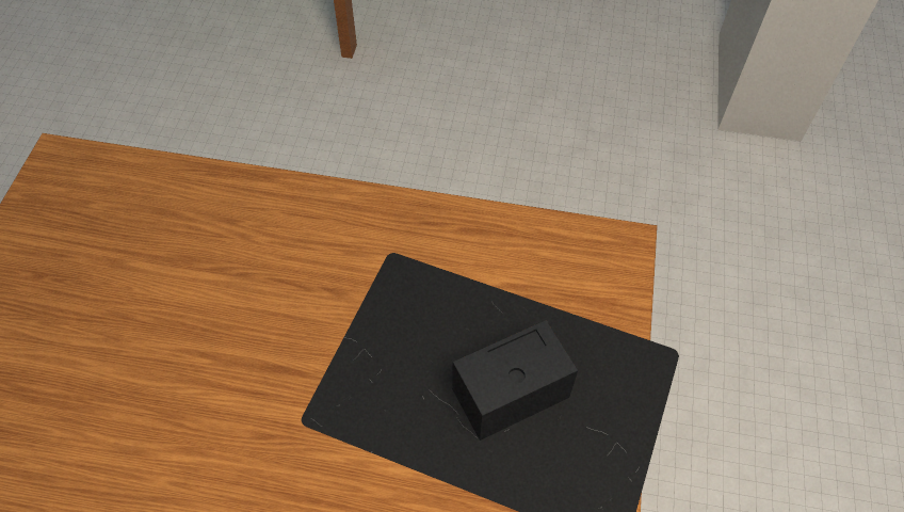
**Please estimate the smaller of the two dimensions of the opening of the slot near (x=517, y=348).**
about 2.4 cm

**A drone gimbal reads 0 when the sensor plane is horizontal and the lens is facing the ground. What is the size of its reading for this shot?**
about 33 degrees

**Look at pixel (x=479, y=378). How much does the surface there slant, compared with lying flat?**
about 0 degrees

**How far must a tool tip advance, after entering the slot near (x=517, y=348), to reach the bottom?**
about 0.5 cm

